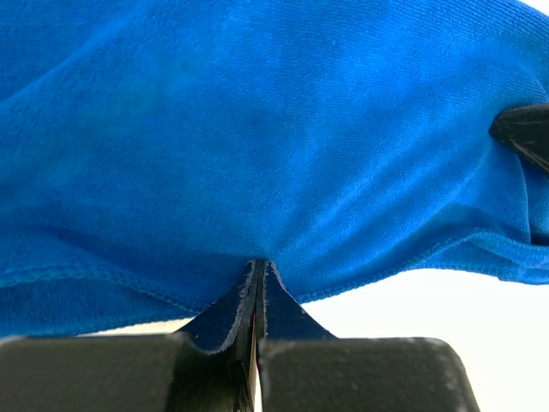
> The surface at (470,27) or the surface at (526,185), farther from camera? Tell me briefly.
Probably the surface at (526,185).
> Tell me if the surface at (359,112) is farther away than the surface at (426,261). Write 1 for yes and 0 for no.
0
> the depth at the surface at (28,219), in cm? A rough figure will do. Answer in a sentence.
It's about 11cm away.
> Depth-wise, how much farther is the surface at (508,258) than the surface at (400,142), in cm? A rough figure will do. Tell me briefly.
Close to 3cm.
